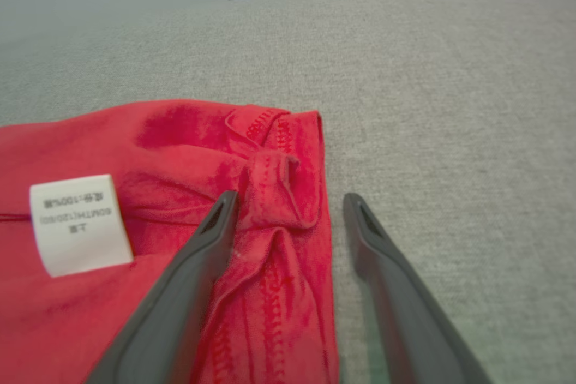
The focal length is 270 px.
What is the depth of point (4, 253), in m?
0.096
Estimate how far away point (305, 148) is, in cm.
10.8
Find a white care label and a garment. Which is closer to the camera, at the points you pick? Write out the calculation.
White care label: pixel (83, 244), depth: about 8.2 cm
Garment: pixel (182, 150), depth: about 10.6 cm
Compare the depths: 8.2 < 10.6
Closer to the camera: white care label
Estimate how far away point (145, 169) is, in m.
0.097
